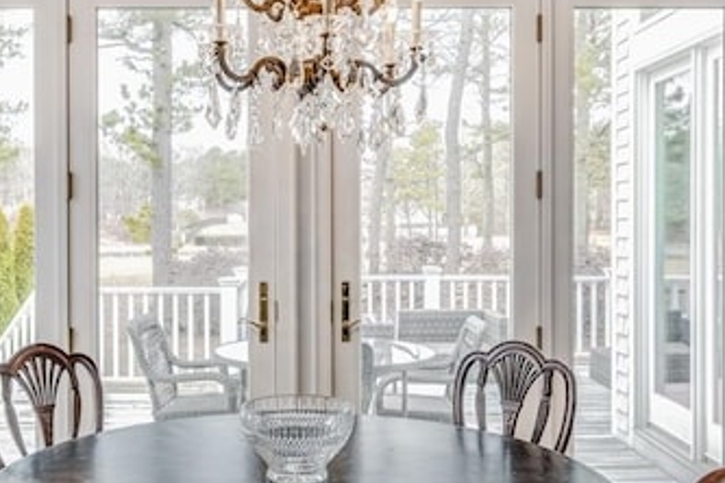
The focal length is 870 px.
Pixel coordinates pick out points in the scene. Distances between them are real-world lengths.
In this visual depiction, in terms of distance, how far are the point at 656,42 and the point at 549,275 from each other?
1053 mm

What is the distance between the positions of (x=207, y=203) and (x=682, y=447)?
2.22 metres

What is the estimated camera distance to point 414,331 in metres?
3.52

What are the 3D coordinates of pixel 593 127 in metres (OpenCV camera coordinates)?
(0.93, -0.46, 3.58)

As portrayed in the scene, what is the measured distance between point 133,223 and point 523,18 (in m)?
1.75

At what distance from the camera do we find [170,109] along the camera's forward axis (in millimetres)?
3417

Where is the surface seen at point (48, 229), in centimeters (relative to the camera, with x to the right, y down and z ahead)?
(-125, -5, 339)

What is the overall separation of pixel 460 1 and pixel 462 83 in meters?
0.32

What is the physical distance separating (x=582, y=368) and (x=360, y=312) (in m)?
0.95

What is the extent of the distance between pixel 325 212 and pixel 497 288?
76 centimetres

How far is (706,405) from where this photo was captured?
3741 millimetres

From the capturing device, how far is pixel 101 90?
11.2ft

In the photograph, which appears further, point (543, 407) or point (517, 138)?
point (517, 138)

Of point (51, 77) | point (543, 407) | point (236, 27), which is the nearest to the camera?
point (236, 27)

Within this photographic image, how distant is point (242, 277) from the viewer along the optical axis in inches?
136

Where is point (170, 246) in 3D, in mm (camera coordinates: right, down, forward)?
(-768, 21, 3435)

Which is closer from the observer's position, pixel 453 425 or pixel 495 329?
pixel 453 425

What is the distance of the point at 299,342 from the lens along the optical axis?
347 cm

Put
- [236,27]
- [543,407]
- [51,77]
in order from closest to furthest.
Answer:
[236,27] → [543,407] → [51,77]

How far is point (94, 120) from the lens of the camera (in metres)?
3.39

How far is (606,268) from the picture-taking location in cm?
361

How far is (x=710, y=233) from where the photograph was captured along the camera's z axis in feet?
12.1

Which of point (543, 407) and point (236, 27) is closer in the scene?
point (236, 27)
